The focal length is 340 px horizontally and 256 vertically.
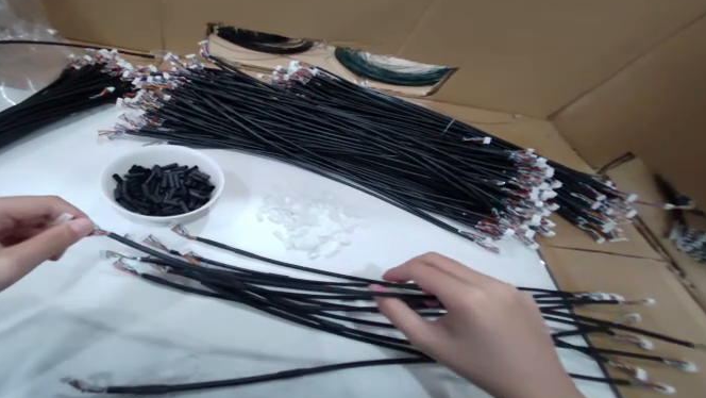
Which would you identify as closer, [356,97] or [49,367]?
[49,367]

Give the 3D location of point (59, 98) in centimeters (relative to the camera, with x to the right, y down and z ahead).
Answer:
(-34.7, -16.0, 31.7)

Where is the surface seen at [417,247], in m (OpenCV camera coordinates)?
(0.065, 0.070, 0.418)

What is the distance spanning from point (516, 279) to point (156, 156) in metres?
0.439

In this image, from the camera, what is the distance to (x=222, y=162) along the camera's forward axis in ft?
1.248

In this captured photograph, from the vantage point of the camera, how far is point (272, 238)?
345 millimetres

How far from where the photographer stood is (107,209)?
29.2 cm

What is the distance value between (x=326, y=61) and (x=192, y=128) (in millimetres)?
359

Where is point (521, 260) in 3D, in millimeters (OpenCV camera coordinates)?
(184, 91, 468)

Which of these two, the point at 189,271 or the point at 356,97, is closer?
the point at 189,271

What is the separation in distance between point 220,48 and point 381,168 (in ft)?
1.297

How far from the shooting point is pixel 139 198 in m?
0.296

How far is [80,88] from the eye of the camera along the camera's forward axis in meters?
0.338

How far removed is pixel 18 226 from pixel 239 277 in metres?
0.187

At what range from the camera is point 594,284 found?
47.9 centimetres

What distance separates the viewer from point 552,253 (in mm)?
485

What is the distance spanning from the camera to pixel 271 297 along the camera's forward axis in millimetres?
308

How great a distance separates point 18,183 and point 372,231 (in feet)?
1.271

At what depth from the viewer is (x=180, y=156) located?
33.9 centimetres

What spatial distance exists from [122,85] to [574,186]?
0.633 metres
